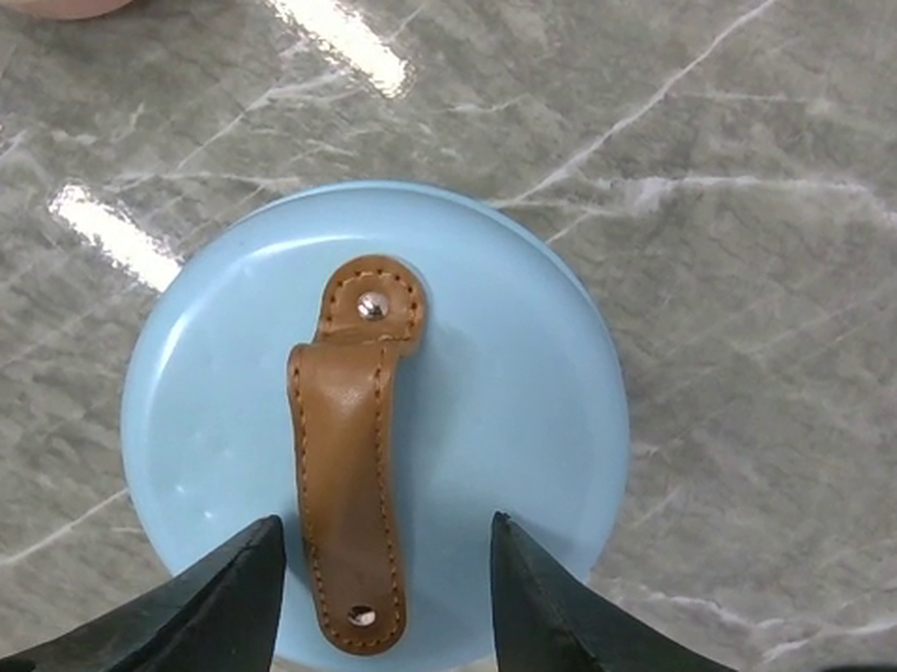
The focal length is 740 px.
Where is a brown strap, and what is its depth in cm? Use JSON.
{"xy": [371, 307], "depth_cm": 13.6}
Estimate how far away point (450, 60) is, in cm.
27.4
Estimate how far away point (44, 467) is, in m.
0.343
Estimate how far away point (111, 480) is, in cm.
34.2
